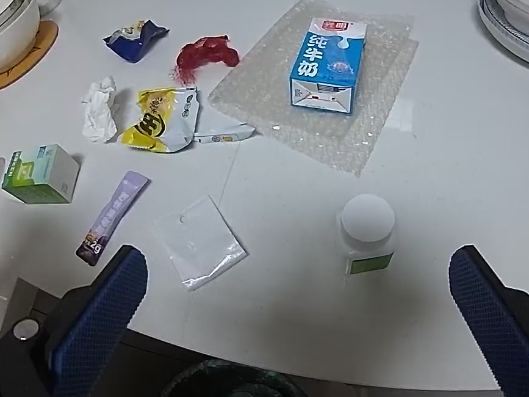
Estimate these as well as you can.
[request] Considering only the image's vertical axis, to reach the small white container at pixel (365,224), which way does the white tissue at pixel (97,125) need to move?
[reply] Down.
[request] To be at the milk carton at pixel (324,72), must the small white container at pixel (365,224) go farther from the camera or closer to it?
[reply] Farther.
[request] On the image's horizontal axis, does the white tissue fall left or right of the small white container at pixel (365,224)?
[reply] Left.
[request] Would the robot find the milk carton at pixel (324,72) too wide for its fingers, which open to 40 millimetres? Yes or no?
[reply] Yes.
